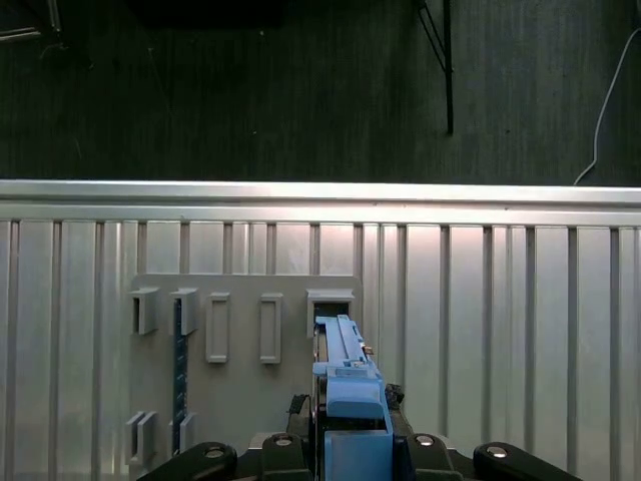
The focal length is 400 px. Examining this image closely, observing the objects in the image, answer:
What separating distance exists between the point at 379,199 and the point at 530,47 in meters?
1.192

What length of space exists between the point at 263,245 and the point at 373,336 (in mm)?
129

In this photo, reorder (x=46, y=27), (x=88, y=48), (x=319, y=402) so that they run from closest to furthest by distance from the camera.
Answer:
(x=319, y=402) < (x=46, y=27) < (x=88, y=48)

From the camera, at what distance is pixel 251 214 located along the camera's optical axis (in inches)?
14.24

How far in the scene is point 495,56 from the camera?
3.990ft

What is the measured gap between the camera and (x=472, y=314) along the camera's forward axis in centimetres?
36.2

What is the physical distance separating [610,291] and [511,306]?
0.094m

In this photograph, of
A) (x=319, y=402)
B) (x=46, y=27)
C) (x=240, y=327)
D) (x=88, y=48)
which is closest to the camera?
(x=319, y=402)

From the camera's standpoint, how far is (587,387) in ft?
1.183

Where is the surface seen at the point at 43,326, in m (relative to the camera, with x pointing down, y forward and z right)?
(0.074, 0.358, -0.254)

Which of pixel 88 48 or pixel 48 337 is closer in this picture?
pixel 48 337

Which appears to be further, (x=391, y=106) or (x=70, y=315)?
(x=391, y=106)

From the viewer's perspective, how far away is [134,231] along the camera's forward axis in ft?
1.183

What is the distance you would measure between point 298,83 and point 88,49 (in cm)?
65.3

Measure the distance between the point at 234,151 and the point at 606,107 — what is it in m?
1.158

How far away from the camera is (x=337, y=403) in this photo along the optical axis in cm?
12.2

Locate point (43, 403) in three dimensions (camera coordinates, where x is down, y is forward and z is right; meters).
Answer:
(0.145, 0.358, -0.254)

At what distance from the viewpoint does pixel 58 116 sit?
119.3cm

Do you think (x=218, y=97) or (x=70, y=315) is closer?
(x=70, y=315)

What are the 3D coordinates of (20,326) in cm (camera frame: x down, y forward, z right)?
(7.4, 35.8, -27.5)

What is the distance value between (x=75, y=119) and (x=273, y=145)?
61.1cm

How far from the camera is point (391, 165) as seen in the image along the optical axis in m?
1.195

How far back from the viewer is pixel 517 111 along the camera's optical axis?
1.212 meters
